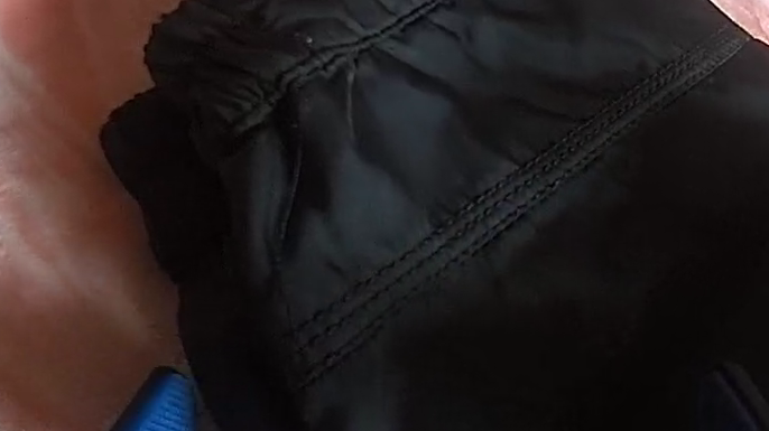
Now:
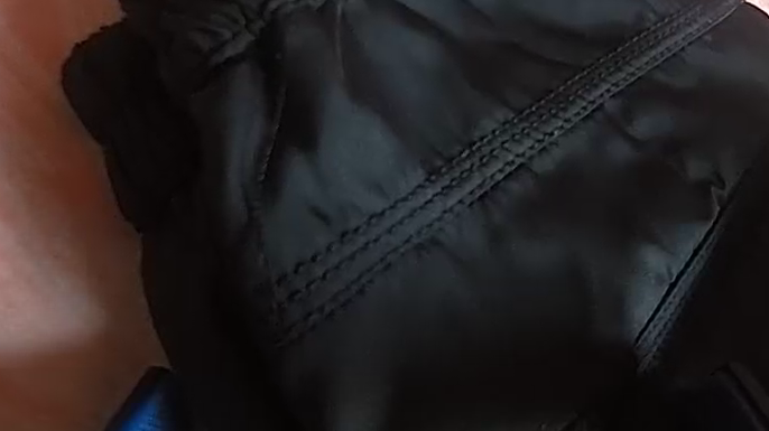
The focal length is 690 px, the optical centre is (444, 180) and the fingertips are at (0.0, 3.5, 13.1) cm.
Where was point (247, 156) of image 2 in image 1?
[269, 217]
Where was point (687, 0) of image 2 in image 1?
[689, 45]
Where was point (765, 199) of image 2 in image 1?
[766, 229]
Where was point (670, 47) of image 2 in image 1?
[673, 92]
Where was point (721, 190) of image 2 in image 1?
[723, 225]
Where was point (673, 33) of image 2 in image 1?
[675, 77]
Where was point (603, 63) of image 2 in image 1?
[606, 112]
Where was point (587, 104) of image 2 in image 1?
[589, 154]
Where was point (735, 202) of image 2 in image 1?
[737, 233]
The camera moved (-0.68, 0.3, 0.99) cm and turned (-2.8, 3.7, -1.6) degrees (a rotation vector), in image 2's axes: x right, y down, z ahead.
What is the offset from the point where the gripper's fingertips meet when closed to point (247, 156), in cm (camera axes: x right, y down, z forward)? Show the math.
In image 1: (269, 217)
Lens distortion: small
With the camera's turn undone = (269, 217) rotated by (2.8, -3.7, 1.6) degrees = (220, 178)
Parallax in x = 220 - 247 = -27 px
Pixels from centre = 220 - 444 = -224 px
Depth = (focal length · move right - pixels from centre · move ahead) / parallax = (690 · (-0.68) - (-224) · 0.99) / (-27) = (-469.2 - (-221.76)) / (-27) = -247.44 / (-27) = 9.2 cm
Right of the camera = (x - centre x) · depth / focal length = (247 - 444) · 9.2 / 690 = -2.6 cm
Down from the camera = (y - centre y) · depth / focal length = (156 - 180) · 9.2 / 690 = -0.3 cm
Offset = (right, down, depth) - fingertips = (-2.6, -0.3, 9.2) - (0.0, 3.5, 13.1) = (-2.6, -3.8, -3.9) cm
Would the fingertips close on that exact spot? no
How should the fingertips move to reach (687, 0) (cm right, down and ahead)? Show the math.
In image 1: (689, 45)
Lens distortion: significant, but it mostly cancels in the depth
With the camera's turn undone = (689, 45) rotated by (2.8, -3.7, 1.6) degrees = (646, 19)
Parallax in x = 646 - 687 = -41 px
Pixels from centre = 646 - 444 = 202 px
Depth = (focal length · move right - pixels from centre · move ahead) / parallax = (690 · (-0.68) - 202 · 0.99) / (-41) = (-469.2 - 199.98) / (-41) = -669.18 / (-41) = 16.3 cm
Right of the camera ≈ 6.2 cm
Down from the camera ≈ -4.6 cm
Offset = (right, down, depth) - fingertips = (6.2, -4.6, 16.3) - (0.0, 3.5, 13.1) = (6.2, -8.1, 3.2) cm
Would the fingertips close on that exact spot? no
